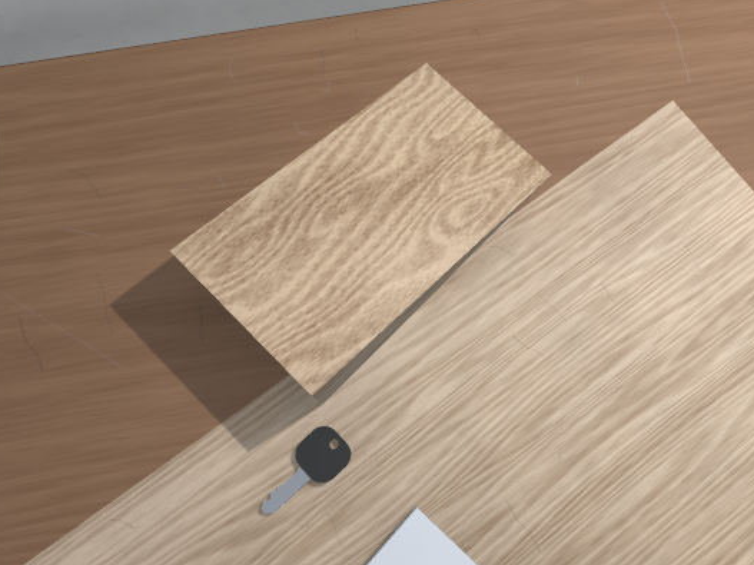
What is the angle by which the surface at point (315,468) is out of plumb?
89 deg
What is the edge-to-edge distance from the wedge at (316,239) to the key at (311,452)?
0.9 cm
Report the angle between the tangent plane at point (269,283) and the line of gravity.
75 deg
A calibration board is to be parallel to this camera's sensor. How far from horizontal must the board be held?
13 deg
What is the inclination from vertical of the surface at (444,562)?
90 deg
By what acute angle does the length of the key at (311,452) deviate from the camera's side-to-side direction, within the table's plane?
42 deg
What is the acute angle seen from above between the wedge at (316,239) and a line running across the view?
45 deg
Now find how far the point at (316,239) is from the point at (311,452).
8.7 cm
